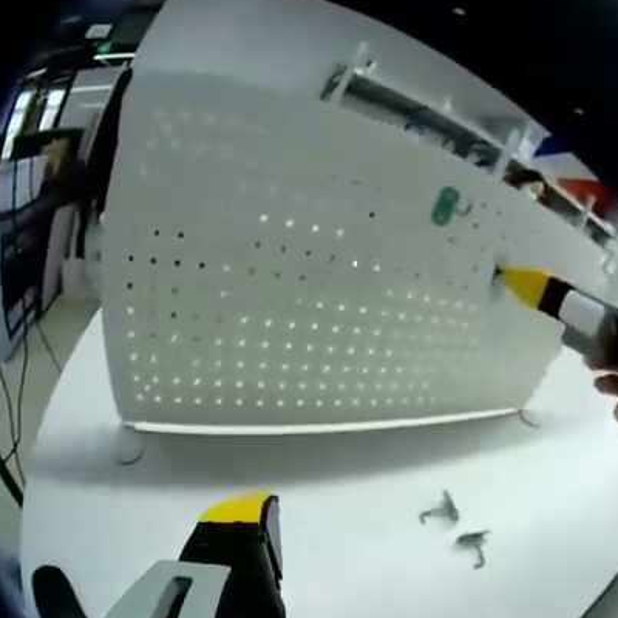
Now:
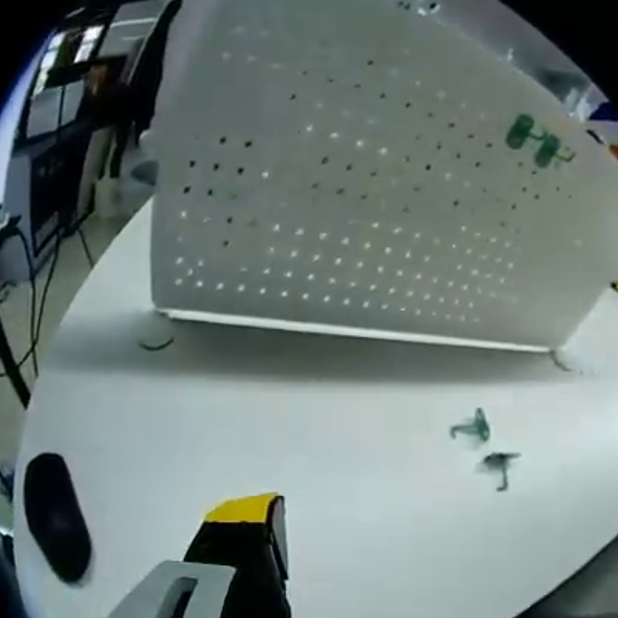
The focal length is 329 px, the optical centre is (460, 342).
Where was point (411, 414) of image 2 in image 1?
[378, 507]
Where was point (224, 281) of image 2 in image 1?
[182, 389]
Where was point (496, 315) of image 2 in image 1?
[454, 390]
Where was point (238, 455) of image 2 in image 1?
hidden
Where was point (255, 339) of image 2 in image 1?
[219, 447]
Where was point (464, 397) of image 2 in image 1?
[433, 477]
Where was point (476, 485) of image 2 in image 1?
[452, 566]
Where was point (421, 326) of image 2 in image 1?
[378, 414]
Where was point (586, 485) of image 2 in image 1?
[568, 543]
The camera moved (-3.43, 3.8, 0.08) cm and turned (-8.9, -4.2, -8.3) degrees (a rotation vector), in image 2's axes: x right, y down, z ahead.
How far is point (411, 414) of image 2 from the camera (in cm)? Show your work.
In image 1: (378, 507)
Lens distortion: too large to triangulate
Estimated depth ≈ 36.3 cm
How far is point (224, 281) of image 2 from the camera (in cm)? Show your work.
In image 1: (182, 389)
Lens distortion: too large to triangulate
Estimated depth ≈ 28.3 cm
